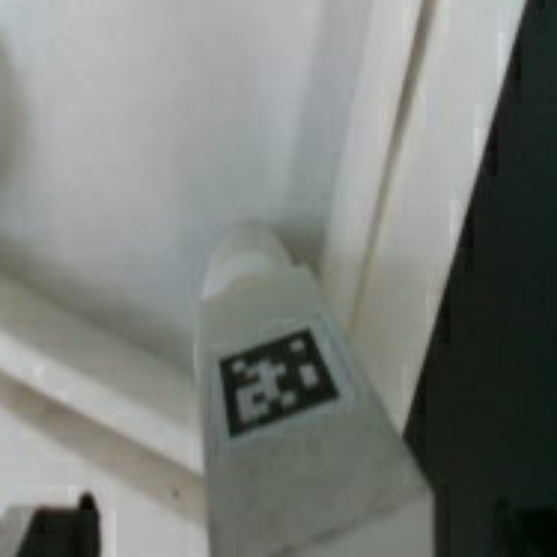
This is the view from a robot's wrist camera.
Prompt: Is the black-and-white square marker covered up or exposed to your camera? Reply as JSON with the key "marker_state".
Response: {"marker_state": "exposed"}

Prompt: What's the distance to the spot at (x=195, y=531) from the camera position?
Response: Estimated at 140 mm.

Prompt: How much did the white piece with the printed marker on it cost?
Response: I can't tell its price from the photo.

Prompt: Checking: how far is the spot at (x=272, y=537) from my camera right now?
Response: The camera is 64 mm from the spot at (x=272, y=537).

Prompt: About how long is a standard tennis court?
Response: A standard tennis court is about 23.8 metres (78 feet) long.

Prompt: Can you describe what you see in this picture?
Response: A slightly blurry close-up shows a white, block-like piece with a black-and-white square marker, its rounded end near the corner of a white surface with raised edges, with a dark area on the right.

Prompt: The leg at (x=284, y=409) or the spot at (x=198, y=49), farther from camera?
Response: The spot at (x=198, y=49) is further.

